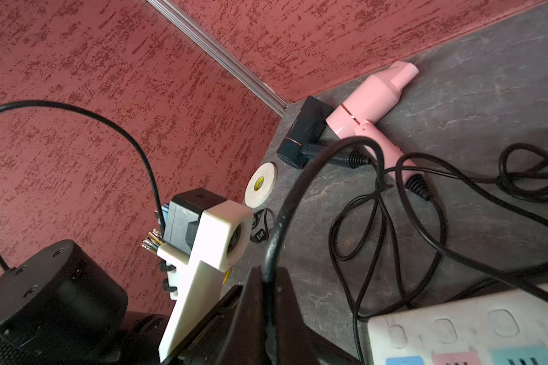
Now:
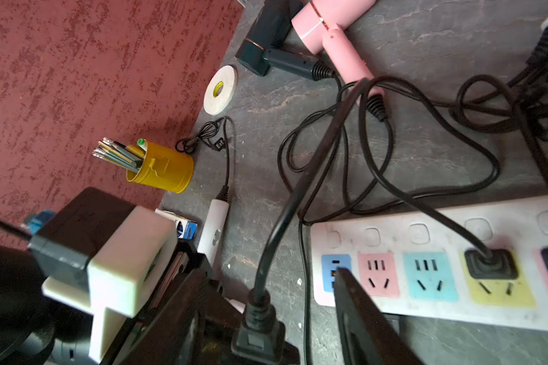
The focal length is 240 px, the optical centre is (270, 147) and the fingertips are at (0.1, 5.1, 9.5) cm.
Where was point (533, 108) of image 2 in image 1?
out of view
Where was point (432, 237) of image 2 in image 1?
[521, 326]
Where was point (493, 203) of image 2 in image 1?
out of view
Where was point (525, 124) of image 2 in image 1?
out of view
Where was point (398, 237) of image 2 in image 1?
[478, 329]
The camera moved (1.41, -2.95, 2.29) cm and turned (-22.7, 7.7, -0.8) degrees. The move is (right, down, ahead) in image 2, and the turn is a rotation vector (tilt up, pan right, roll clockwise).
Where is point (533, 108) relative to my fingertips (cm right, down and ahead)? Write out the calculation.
Same point in image 1: out of view, so can't triangulate
Depth by eye ~ 15.5 cm
Right of the camera ~ 17.1 cm
Down from the camera ~ -2.4 cm
From the fingertips = (right, down, depth) - fingertips = (17.1, -2.4, 15.5) - (0.1, 5.1, 9.5) = (17.0, -7.5, 6.0) cm
Between the fingers? no
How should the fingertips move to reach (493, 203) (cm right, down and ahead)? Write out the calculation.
Same point in image 1: out of view, so can't triangulate
Depth by eye ~ 18.7 cm
Right of the camera ~ 17.5 cm
Down from the camera ~ 4.1 cm
From the fingertips = (right, down, depth) - fingertips = (17.5, 4.1, 18.7) - (0.1, 5.1, 9.5) = (17.4, -1.0, 9.2) cm
Between the fingers? no
